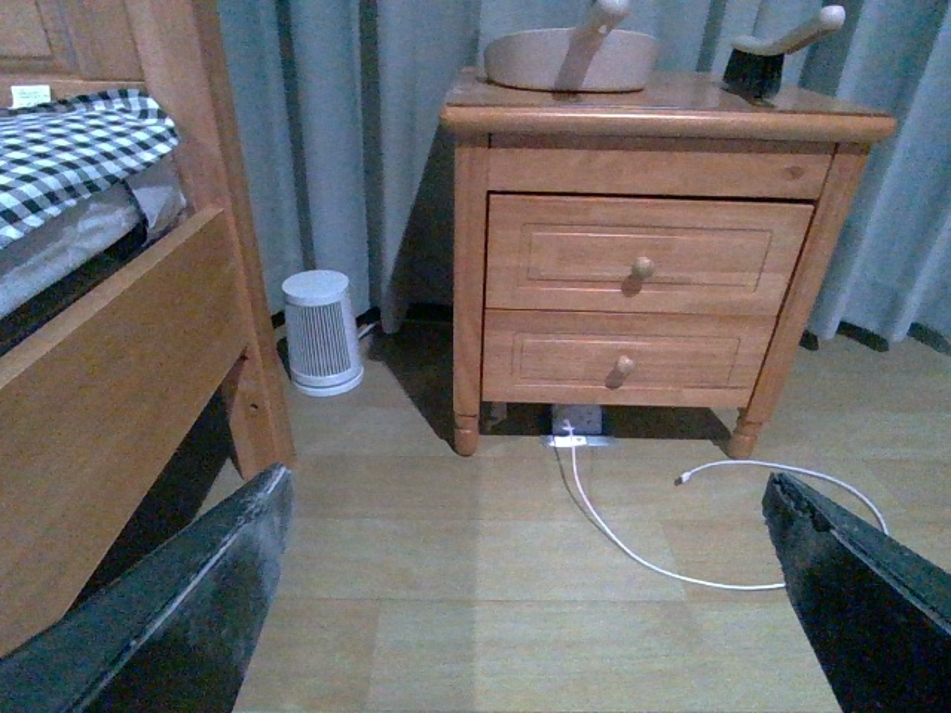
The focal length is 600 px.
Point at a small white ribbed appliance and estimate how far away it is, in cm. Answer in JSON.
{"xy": [321, 330], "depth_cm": 96.0}
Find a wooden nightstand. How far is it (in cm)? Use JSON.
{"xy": [651, 259], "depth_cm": 71.6}
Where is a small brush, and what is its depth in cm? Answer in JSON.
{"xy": [773, 54], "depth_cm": 69.3}
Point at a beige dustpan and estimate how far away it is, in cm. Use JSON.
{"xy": [571, 57], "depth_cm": 66.9}
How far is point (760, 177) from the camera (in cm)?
66.2
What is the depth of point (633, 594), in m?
0.692
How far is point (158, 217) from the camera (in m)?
0.542
